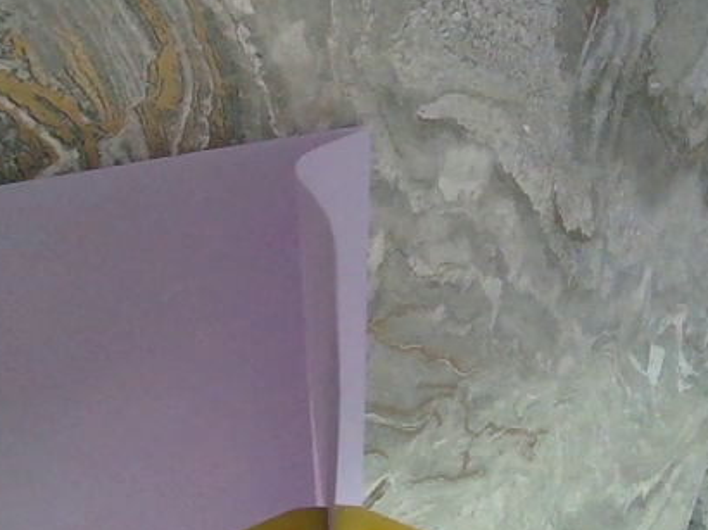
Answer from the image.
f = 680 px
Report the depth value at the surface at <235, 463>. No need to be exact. approximately 5 inches
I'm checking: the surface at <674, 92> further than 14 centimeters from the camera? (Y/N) Y
